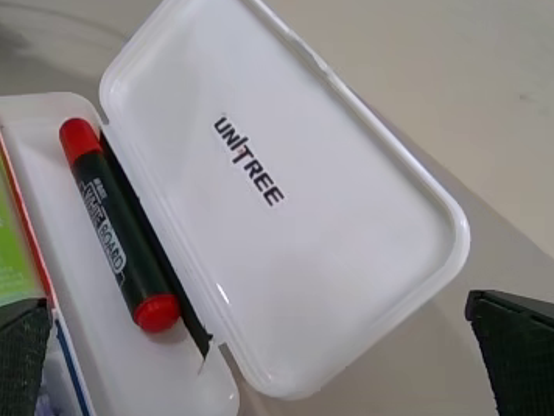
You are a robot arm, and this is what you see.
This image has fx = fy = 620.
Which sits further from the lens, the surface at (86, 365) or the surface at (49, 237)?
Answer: surface at (49, 237)
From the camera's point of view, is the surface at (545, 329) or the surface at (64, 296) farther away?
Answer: surface at (64, 296)
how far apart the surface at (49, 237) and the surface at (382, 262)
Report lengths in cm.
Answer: 15.0
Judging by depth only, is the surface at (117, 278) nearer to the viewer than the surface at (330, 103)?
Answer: no
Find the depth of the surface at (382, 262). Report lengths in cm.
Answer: 17.8
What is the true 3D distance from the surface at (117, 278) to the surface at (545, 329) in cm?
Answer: 18.0
